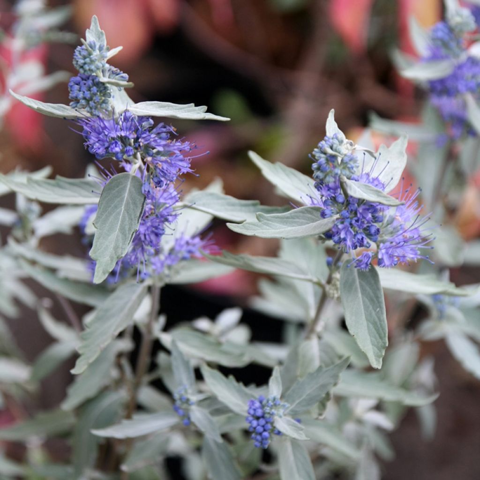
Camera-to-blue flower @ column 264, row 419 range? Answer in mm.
300 millimetres.

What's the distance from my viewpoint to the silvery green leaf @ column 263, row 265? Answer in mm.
305 millimetres.

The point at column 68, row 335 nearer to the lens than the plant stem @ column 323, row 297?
No.

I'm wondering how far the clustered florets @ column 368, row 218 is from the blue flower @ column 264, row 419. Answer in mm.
75 millimetres.

